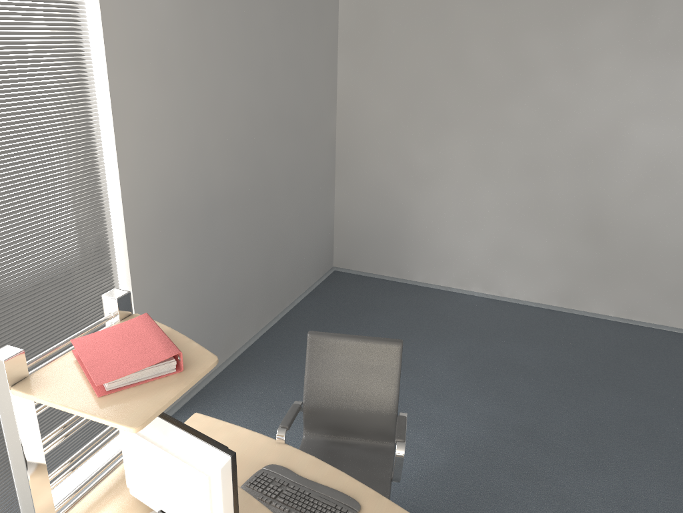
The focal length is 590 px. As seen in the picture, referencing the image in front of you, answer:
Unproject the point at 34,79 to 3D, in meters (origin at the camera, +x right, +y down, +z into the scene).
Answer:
(-1.42, -0.82, 2.74)

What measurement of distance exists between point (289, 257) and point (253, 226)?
0.81 metres

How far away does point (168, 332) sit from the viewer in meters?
2.10

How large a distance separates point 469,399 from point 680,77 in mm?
3080

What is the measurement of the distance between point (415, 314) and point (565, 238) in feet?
5.13

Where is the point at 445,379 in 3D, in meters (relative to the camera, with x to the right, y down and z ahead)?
(0.80, 0.94, 4.55)

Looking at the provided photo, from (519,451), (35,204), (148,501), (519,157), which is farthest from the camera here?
(519,157)

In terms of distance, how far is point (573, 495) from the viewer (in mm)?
3436

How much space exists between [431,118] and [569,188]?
1.41 m

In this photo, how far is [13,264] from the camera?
2.79 metres

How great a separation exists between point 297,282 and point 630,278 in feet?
10.1

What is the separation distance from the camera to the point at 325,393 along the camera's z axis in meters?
2.99

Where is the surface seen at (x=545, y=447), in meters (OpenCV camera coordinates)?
(1.32, 1.23, 3.83)

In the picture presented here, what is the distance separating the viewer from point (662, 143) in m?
4.94

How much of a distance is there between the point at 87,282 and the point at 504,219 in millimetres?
3833

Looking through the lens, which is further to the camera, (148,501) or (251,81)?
(251,81)

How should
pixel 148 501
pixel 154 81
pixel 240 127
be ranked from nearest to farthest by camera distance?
pixel 148 501
pixel 154 81
pixel 240 127

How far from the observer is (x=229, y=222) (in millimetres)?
4392

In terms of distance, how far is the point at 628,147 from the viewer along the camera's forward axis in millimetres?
5045

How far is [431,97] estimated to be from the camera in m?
5.53

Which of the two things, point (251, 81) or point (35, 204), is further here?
point (251, 81)

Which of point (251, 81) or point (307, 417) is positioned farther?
point (251, 81)

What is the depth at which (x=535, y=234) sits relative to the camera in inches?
220
